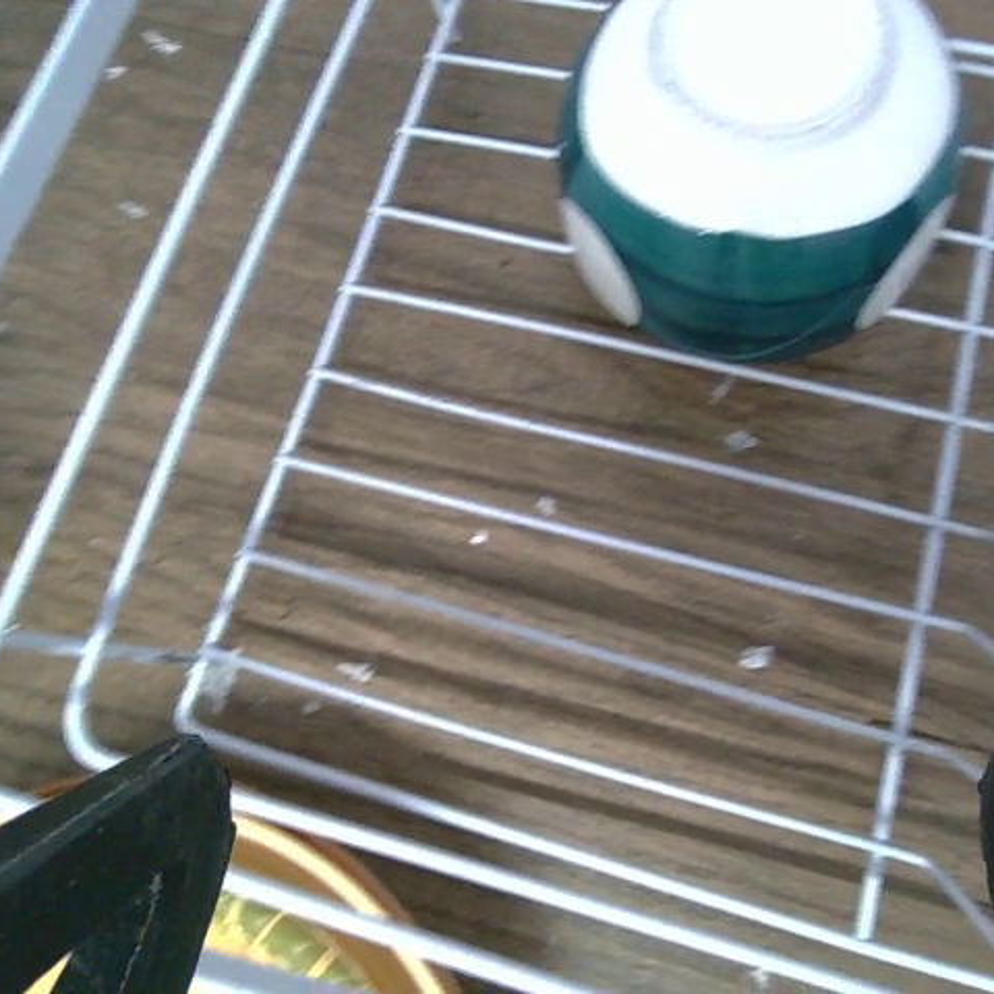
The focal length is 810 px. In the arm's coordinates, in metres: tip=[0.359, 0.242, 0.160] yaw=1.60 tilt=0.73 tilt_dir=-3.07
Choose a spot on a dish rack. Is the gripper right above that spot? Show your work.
Dish rack: pixel (649, 891)
Spot straight below the gripper: (622, 762)
Offset right in the picture ≈ 0.007 m
Offset up in the picture ≈ -0.035 m
Picture right, in the arm's axes = (cos(yaw), sin(yaw)) = (cos(1.60), sin(1.60)) = (-0.029, 1.000)
Picture up, in the arm's axes = (-sin(yaw), cos(yaw)) = (-1.000, -0.029)
Move = offset right * picture right + offset up * picture up = 0.007 * (-0.029, 1.000) + (-0.035) * (-1.000, -0.029) = (0.035, 0.008) m
Goal = tip + move = (0.359, 0.242) + (0.035, 0.008) = (0.394, 0.250) m
Distance to move = sqrt(0.035^2 + 0.008^2) = 0.036 m
Lined up (within 0.02 m)? 0.036 >= 0.02, so no
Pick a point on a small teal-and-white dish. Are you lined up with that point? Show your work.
Small teal-and-white dish: pixel (758, 150)
Spot straight below the gripper: (622, 762)
Offset right in the picture ≈ 0.035 m
Offset up in the picture ≈ 0.138 m
Picture right, in the arm's axes = (cos(yaw), sin(yaw)) = (cos(1.60), sin(1.60)) = (-0.029, 1.000)
Picture up, in the arm's axes = (-sin(yaw), cos(yaw)) = (-1.000, -0.029)
Move = offset right * picture right + offset up * picture up = 0.035 * (-0.029, 1.000) + 0.138 * (-1.000, -0.029) = (-0.139, 0.031) m
Goal = tip + move = (0.359, 0.242) + (-0.139, 0.031) = (0.220, 0.273) m
Distance to move = sqrt((-0.139)^2 + 0.031^2) = 0.142 m
Lined up (within 0.02 m)? 0.142 >= 0.02, so no
